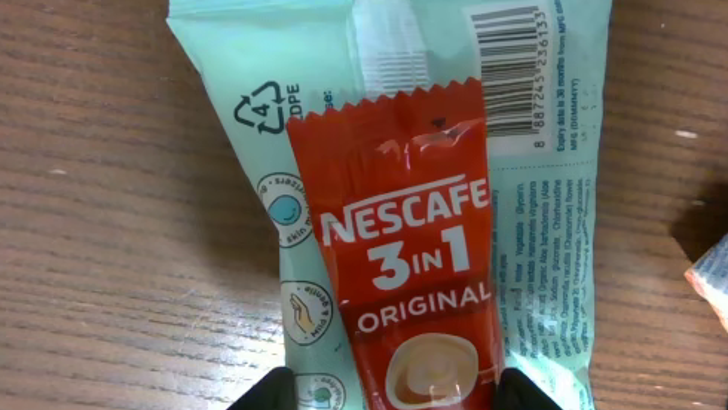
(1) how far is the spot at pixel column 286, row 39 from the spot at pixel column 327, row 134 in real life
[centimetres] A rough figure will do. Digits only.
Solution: 2
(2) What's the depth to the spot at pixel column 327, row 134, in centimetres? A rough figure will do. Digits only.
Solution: 8
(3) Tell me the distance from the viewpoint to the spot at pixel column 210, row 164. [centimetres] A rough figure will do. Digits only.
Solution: 11
